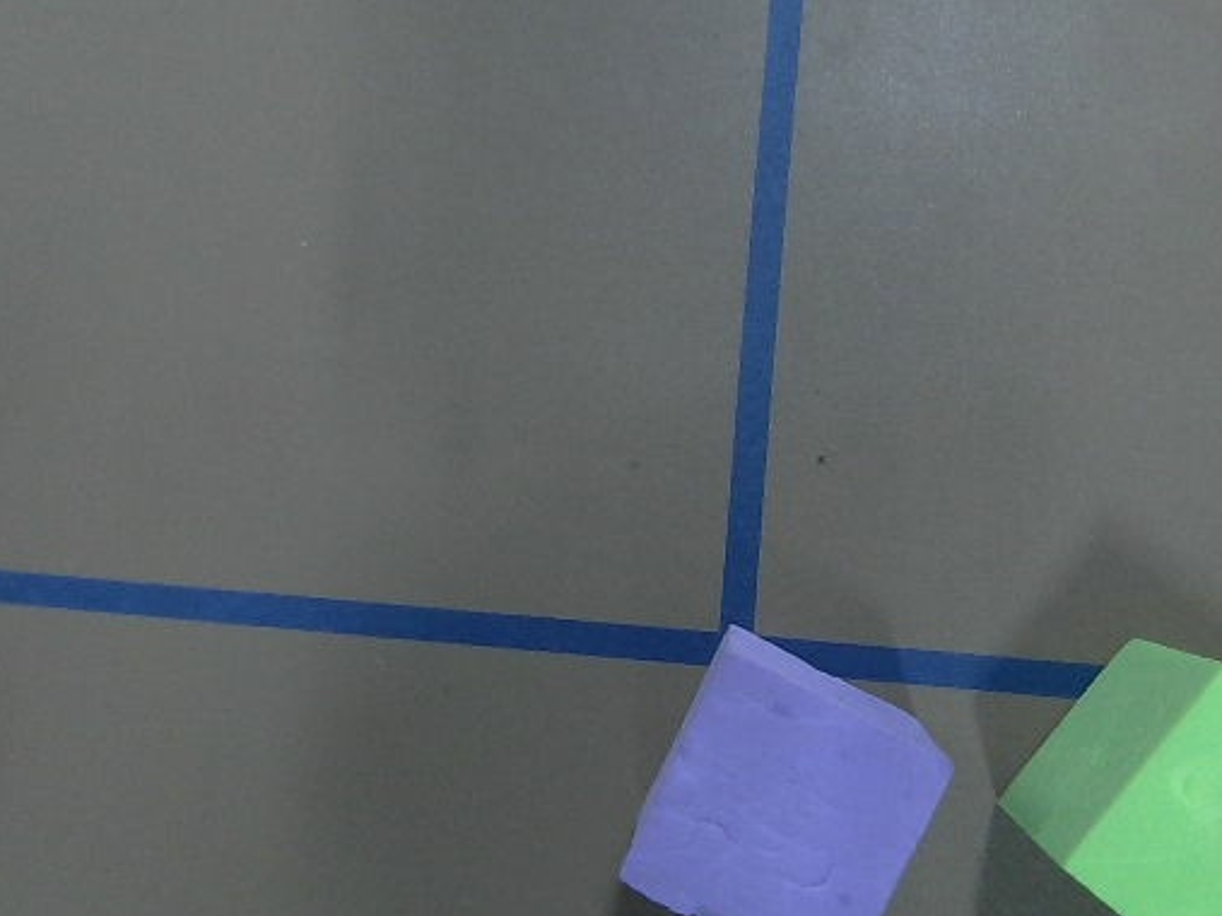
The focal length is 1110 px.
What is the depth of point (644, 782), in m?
0.322
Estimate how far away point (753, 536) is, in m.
0.325
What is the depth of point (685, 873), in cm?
26.2
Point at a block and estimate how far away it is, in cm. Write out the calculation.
Location: (799, 791)
Opposite edges: (670, 753), (902, 871)
Span in the image = √((902 - 670)² + (871 - 753)²) = 260 px
Physical span ≈ 6.0 cm
Distance = focal length × physical span / span in the image = 1110 × 6.0 / 260 = 25.6 cm
